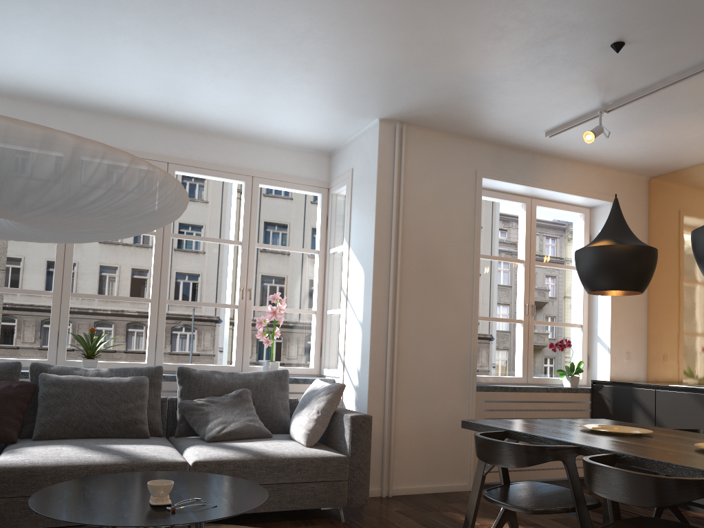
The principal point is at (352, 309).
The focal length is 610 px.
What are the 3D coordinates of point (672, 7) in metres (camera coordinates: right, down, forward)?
(1.57, -1.48, 2.99)

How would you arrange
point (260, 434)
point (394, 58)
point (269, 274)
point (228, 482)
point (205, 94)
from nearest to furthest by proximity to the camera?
point (228, 482) < point (394, 58) < point (260, 434) < point (205, 94) < point (269, 274)

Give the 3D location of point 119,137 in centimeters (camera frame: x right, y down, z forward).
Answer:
(-179, -133, 470)

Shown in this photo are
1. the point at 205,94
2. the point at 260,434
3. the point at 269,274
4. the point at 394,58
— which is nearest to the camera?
the point at 394,58

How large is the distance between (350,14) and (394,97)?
106 centimetres

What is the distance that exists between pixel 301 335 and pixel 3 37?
168 ft

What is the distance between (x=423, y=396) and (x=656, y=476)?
8.65 feet

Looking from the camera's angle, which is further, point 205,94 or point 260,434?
point 205,94

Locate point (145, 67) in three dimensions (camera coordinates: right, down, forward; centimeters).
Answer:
(-132, -154, 388)

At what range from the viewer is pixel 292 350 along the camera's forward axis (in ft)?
178

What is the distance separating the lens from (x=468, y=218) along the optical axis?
15.9 ft

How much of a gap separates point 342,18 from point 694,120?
2.74 m

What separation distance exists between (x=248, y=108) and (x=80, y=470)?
9.03 feet

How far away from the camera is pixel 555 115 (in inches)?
171

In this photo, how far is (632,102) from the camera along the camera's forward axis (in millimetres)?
4002

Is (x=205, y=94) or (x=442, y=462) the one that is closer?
(x=205, y=94)

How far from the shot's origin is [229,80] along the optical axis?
13.2 feet

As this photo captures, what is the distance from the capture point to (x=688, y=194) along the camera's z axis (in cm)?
533

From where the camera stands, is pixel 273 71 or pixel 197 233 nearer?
pixel 273 71

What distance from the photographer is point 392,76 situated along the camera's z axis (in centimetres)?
386

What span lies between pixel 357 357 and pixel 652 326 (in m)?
2.88

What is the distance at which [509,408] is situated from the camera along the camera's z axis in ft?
16.2

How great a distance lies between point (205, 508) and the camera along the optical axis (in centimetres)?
211
